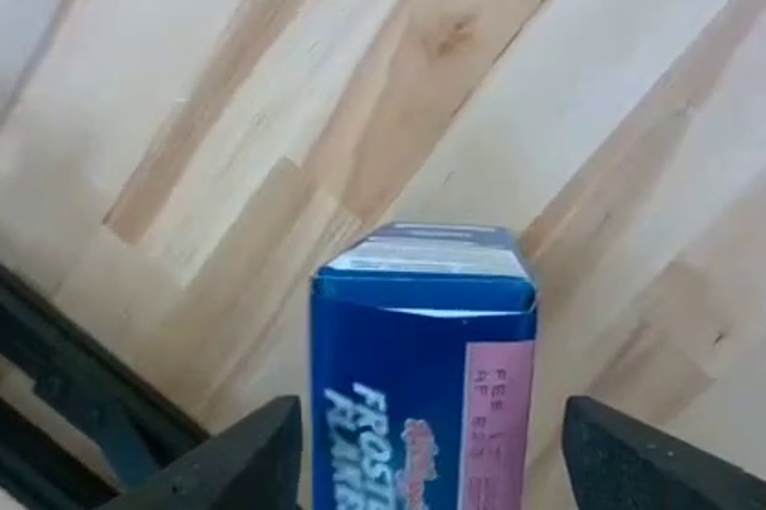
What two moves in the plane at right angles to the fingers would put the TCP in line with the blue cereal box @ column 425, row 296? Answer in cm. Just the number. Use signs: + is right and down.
(-0.2, -2.4)
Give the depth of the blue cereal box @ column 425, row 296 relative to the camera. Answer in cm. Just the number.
10.1
